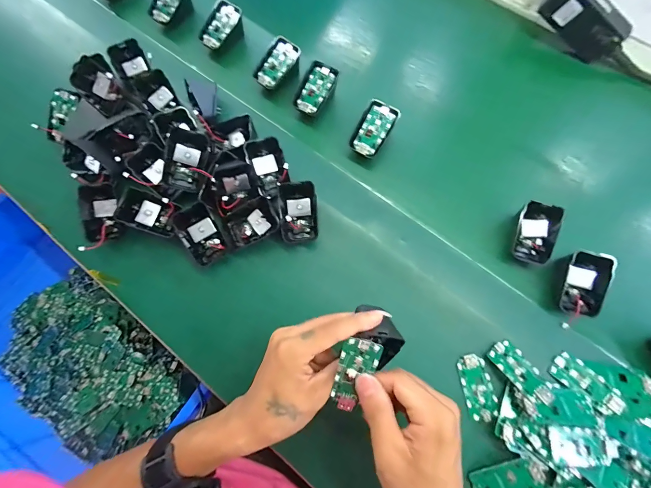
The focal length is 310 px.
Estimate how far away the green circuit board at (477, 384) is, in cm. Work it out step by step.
Opposite edges: (466, 354), (489, 423)
True size ≈ 7.7 cm
Size in pixels = √((489 − 466)² + (423 − 354)²) = 73 px
Distance from the camera = focal length × true size ÷ size in pixels = 310 × 7.7 ÷ 73 = 32.7 cm
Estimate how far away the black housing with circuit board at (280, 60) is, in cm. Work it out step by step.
Opposite edges: (292, 43), (263, 87)
True size ≈ 7.6 cm
Size in pixels = √((292 − 263)² + (87 − 43)²) = 53 px
Distance from the camera = focal length × true size ÷ size in pixels = 310 × 7.6 ÷ 53 = 44.5 cm
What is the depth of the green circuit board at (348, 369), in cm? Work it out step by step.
Opposite edges: (366, 339), (341, 409)
True size ≈ 6.2 cm
Size in pixels = √((366 − 341)² + (409 − 339)²) = 74 px
Distance from the camera = focal length × true size ÷ size in pixels = 310 × 6.2 ÷ 74 = 26.0 cm
